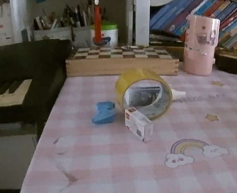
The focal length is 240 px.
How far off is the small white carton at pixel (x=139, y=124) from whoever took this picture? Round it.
0.34 m
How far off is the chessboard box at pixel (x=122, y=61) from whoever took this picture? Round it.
0.58 m
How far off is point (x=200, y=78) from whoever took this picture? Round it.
0.60 m
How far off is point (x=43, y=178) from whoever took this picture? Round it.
0.27 m
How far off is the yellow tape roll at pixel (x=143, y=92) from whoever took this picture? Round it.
0.43 m
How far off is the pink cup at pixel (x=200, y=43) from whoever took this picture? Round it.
0.58 m
